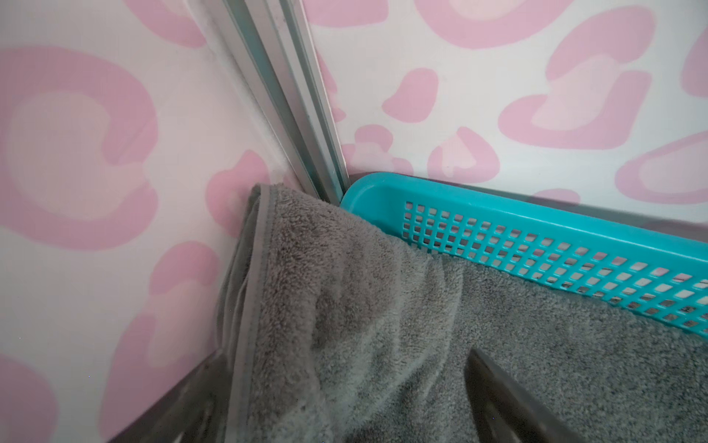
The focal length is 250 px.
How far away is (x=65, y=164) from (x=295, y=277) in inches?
3.85

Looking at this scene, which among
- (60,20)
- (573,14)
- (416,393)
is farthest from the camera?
(416,393)

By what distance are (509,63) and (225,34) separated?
147mm

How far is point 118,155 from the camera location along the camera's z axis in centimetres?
9.3

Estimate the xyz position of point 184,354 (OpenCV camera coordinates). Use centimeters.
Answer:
(-8.3, 6.5, 12.9)

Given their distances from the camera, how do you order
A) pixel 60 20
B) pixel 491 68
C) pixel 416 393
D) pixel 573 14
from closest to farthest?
pixel 60 20 → pixel 573 14 → pixel 491 68 → pixel 416 393

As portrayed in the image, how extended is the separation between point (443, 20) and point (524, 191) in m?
0.143

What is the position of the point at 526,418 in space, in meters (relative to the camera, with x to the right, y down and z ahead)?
(0.047, 0.047, 0.063)

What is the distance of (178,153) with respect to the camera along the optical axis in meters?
0.115

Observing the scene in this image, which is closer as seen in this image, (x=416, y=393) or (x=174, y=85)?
(x=174, y=85)

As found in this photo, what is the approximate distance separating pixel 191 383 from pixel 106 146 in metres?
0.083

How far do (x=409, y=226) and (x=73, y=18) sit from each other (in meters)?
0.230

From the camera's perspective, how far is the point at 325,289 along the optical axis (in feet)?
0.497

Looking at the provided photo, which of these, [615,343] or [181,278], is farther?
[615,343]

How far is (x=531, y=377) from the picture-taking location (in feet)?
0.609

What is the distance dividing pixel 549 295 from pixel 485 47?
0.194 meters

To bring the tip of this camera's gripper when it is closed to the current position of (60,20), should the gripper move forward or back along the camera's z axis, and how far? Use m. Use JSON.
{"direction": "back", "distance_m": 0.019}

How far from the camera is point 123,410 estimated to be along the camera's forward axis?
0.104m

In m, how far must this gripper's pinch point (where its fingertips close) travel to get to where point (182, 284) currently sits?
0.088

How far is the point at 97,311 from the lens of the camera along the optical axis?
92mm

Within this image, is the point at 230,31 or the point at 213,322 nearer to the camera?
the point at 230,31

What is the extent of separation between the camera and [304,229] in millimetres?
153

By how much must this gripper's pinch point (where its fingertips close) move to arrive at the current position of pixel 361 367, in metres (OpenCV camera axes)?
(0.012, 0.039, 0.069)

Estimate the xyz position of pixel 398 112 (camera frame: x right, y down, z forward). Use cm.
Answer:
(3.8, -7.1, 17.3)

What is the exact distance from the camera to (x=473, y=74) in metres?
0.141

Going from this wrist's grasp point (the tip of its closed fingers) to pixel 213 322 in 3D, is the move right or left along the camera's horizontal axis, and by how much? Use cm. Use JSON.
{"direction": "left", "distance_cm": 7.5}

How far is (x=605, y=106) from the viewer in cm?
13.7
